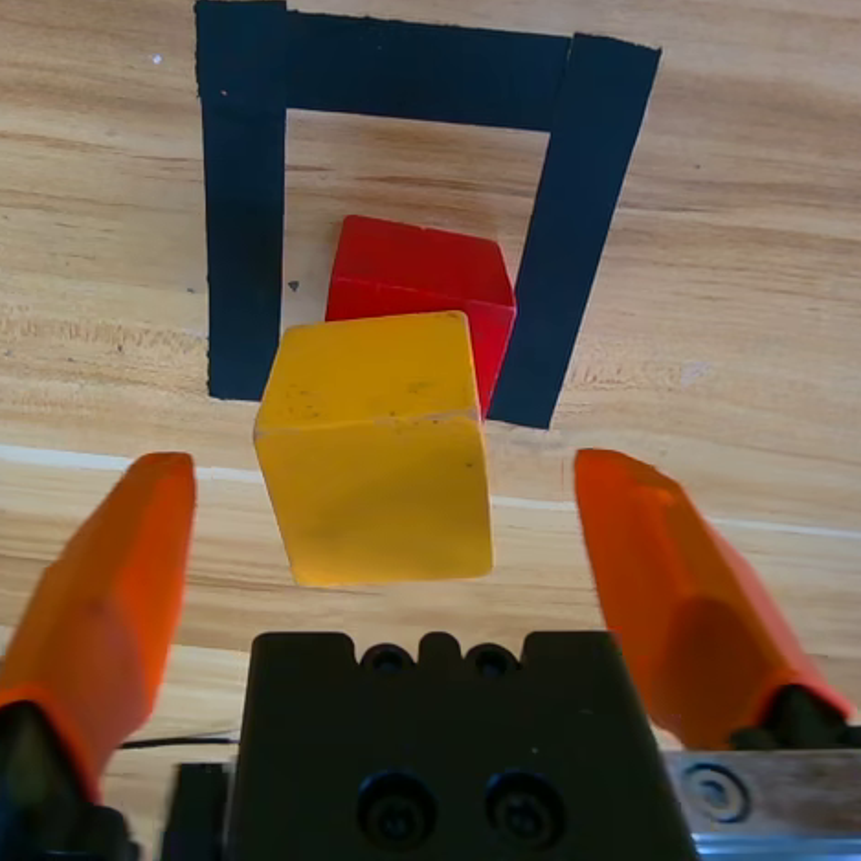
The straight-line distance between the red cube at (397, 268) and the yellow cube at (368, 421) is 5.0cm.
Between the red cube at (397, 268) and the yellow cube at (368, 421), the more distant from the lens is the red cube.
From the image, the width of the yellow cube at (368, 421) is estimated at 3.9cm.
